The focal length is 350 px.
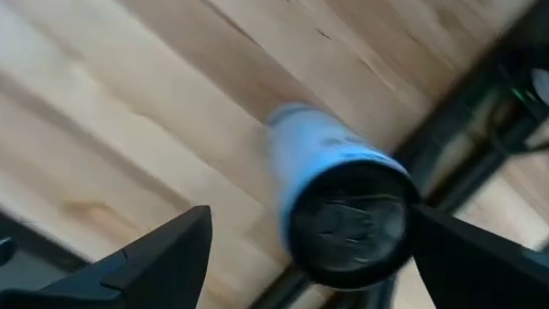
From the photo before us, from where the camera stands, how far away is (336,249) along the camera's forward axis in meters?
0.14

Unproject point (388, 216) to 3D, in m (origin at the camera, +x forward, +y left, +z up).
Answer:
(0.141, -0.047, -0.025)

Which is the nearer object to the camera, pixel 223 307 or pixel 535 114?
pixel 535 114

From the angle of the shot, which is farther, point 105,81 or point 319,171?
point 105,81

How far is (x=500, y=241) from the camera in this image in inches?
3.01

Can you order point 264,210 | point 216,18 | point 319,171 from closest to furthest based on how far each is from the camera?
point 319,171 < point 216,18 < point 264,210

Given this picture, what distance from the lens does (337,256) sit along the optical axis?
0.14 metres

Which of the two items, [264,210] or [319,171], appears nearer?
[319,171]

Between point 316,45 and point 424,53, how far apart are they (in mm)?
85

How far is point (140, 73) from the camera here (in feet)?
0.83

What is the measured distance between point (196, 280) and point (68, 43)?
225 millimetres

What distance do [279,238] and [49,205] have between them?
0.19m

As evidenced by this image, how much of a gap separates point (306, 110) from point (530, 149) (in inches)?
7.57

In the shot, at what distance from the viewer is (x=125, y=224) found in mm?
284

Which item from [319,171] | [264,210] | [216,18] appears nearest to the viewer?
[319,171]

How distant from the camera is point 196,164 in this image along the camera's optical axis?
0.900 feet

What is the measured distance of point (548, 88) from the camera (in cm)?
23.4

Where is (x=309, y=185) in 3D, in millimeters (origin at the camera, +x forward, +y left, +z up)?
(136, -14, -12)

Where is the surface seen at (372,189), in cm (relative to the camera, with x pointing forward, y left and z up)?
(13.8, -4.0, -1.4)

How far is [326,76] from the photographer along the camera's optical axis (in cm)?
26.4

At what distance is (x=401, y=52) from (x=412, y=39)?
1.2 centimetres

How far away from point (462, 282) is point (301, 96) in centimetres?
20.4

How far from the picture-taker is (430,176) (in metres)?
0.27
